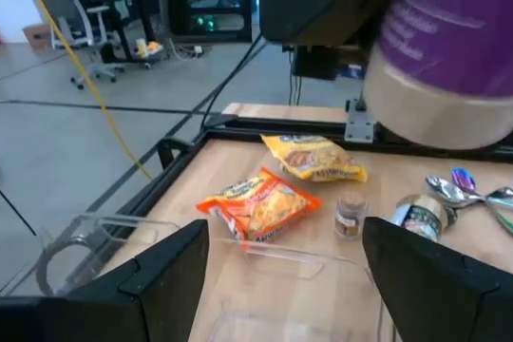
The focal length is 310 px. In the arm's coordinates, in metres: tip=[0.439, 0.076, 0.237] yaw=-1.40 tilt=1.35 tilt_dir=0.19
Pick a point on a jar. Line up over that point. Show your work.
Jar: at (462, 66)
Going straight down, the gripper lands: below the picture
Error right in the picture ≈ 0.042 m
Error up in the picture ≈ -0.012 m (measured parallel to the ground, though from here the point appears above the landing spot)
Picture right, in the arm's axes = (cos(yaw), sin(yaw)) = (cos(-1.40), sin(-1.40)) = (0.170, -0.985)
Picture up, in the arm's axes = (-sin(yaw), cos(yaw)) = (0.985, 0.170)
Move = error right * picture right + error up * picture up = 0.042 * (0.170, -0.985) + (-0.012) * (0.985, 0.170) = (-0.005, -0.043) m
Goal = tip + move = (0.439, 0.076) + (-0.005, -0.043) = (0.434, 0.033) m
Distance to move = sqrt((-0.005)^2 + (-0.043)^2) = 0.043 m
Lined up to begin with (within 0.02 m)? 0.043 >= 0.02, so no
